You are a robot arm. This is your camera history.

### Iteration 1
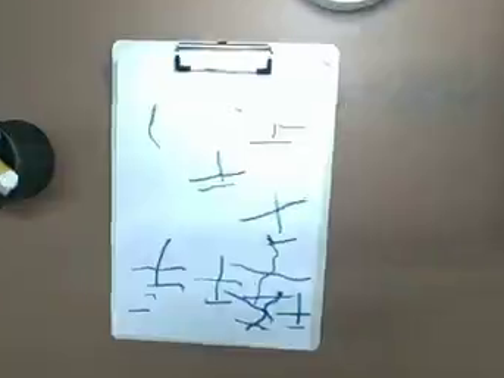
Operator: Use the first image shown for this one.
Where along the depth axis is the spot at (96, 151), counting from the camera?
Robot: 57.8 cm

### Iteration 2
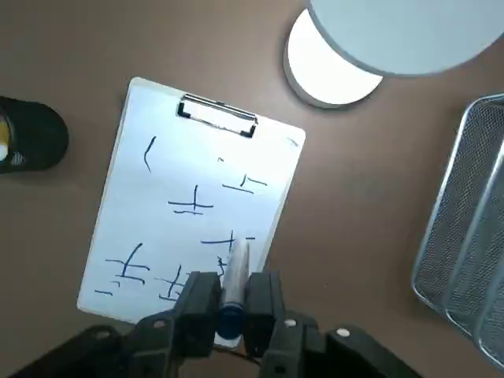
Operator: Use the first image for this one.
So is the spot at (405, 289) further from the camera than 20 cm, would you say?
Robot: yep
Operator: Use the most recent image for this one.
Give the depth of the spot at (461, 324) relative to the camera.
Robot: 28.6 cm

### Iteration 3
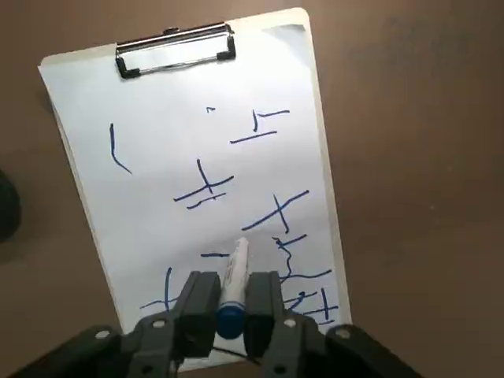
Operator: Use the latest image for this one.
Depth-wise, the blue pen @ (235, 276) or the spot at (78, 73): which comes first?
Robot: the blue pen @ (235, 276)
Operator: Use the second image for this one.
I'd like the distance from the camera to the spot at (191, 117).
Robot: 36.7 cm
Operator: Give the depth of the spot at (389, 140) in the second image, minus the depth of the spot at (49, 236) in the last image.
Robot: 11.3 cm
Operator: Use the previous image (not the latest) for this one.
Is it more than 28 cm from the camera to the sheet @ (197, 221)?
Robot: yep
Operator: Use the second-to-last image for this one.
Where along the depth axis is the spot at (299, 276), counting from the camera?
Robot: 41.1 cm
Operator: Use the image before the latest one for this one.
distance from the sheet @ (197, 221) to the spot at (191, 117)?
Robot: 13.0 cm
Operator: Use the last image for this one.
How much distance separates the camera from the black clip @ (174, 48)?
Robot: 24.5 cm
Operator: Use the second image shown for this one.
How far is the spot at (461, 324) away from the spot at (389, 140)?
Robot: 22.0 cm
